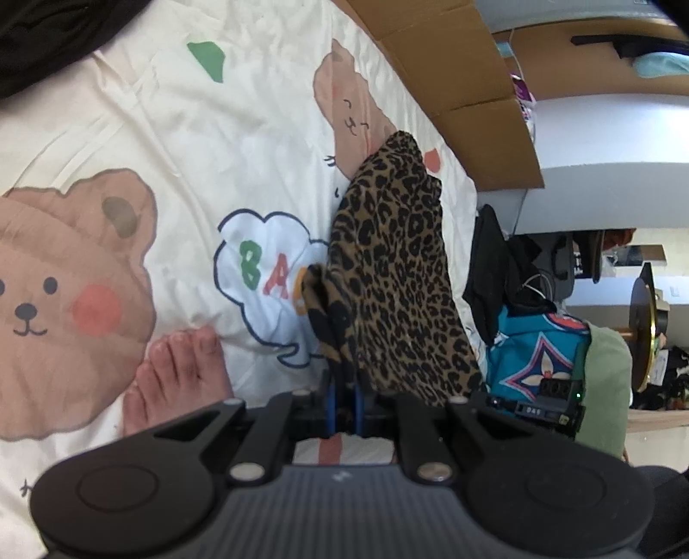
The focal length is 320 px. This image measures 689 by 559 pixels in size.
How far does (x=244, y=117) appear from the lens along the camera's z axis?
0.258 m

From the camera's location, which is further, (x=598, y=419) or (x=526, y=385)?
(x=526, y=385)

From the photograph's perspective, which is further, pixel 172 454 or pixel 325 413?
pixel 325 413

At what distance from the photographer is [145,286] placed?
0.196 meters

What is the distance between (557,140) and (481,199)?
0.852 feet

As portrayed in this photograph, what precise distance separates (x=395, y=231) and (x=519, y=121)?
1.328ft

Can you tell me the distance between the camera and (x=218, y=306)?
0.237 m

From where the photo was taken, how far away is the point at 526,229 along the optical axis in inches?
29.09

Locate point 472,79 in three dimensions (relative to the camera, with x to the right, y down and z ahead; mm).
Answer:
(260, -437, 487)

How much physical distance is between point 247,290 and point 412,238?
0.253 meters

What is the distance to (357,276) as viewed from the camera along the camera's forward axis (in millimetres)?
335

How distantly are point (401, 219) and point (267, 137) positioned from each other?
0.671ft

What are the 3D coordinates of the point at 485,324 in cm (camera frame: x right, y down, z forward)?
(33.6, 4.8, 69.8)

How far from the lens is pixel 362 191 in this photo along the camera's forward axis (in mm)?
350

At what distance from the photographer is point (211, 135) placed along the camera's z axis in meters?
0.233

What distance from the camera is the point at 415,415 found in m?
0.091

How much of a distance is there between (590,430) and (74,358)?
0.845 meters

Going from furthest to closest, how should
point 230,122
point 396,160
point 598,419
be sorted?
point 598,419, point 396,160, point 230,122

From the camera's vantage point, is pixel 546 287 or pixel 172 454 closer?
pixel 172 454

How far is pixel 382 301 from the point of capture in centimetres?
37.5

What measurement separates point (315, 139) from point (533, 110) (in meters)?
0.548

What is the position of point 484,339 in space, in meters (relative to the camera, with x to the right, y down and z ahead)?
(0.340, 0.087, 0.714)

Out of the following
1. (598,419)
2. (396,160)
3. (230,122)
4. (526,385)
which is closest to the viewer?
(230,122)
